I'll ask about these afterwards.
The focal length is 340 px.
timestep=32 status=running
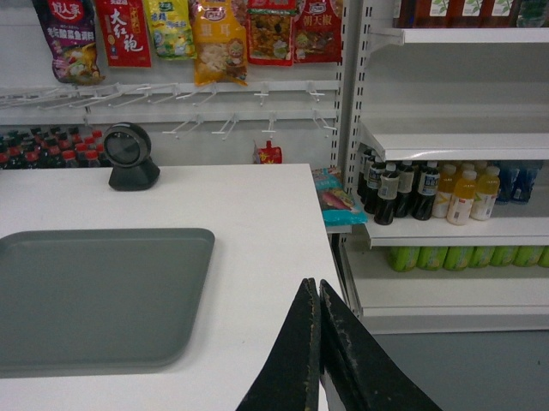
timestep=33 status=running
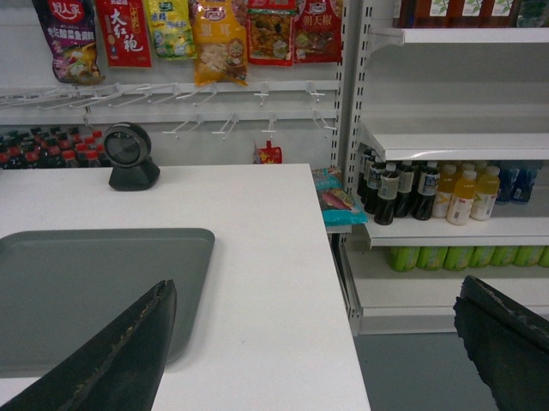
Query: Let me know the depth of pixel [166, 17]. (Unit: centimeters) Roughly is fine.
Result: 101
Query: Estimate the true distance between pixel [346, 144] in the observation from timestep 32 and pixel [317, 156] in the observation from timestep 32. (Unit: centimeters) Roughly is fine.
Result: 12
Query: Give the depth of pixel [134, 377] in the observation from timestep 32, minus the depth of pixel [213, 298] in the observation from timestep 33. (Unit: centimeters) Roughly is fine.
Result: -9
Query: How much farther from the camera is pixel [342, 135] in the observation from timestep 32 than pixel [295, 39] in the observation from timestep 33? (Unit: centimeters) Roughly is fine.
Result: 20
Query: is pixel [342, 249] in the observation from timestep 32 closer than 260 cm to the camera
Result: Yes
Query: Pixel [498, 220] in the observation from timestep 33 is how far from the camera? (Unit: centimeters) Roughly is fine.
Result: 115
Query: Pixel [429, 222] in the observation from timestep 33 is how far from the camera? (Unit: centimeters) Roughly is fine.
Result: 114
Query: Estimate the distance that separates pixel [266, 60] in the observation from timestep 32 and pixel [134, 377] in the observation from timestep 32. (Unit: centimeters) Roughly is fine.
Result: 99
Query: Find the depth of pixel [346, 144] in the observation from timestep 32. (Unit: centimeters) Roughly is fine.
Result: 127
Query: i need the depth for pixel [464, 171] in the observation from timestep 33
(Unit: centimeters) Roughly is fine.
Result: 108
